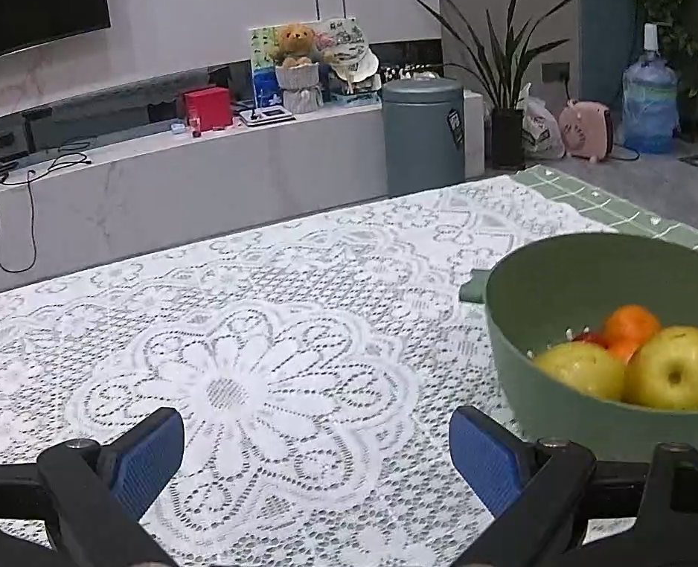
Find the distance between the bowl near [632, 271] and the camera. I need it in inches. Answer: Looks like 14.6 inches.
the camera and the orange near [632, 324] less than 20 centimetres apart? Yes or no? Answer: no
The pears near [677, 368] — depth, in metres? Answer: Around 0.227 metres.
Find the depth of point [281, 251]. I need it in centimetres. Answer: 58.0 centimetres, roughly.
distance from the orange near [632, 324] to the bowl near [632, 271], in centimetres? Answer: That's roughly 4.6 centimetres.
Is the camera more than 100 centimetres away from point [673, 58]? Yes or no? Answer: yes
